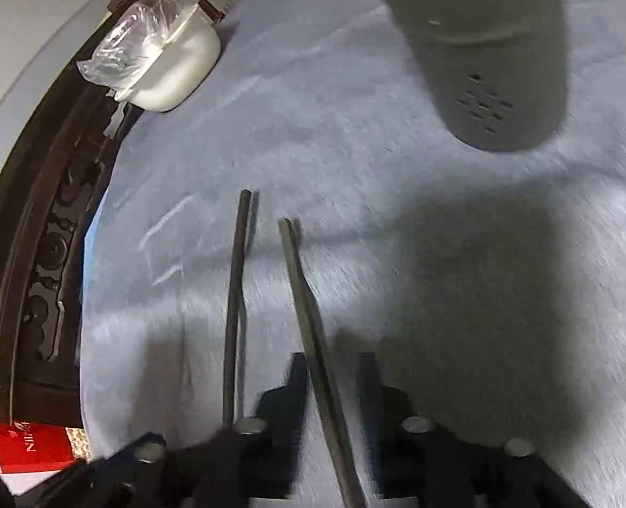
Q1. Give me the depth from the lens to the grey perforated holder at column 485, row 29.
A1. About 3.0 inches from the camera.

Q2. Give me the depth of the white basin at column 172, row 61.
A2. About 13.3 inches from the camera.

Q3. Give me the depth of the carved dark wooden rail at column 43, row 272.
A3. About 15.1 inches from the camera.

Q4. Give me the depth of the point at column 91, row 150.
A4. About 18.7 inches from the camera.

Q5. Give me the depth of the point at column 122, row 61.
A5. About 12.3 inches from the camera.

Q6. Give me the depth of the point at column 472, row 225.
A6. About 5.2 inches from the camera.

